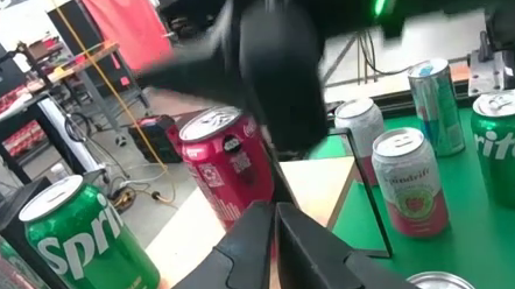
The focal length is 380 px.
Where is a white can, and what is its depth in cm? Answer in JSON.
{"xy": [403, 159], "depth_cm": 40.0}
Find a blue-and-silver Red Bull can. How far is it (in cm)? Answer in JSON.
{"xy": [429, 76], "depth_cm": 50.2}
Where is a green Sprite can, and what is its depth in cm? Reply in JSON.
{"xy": [79, 235], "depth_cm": 28.2}
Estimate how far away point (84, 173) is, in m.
3.436
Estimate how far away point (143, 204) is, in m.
2.752
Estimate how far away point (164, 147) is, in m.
3.078
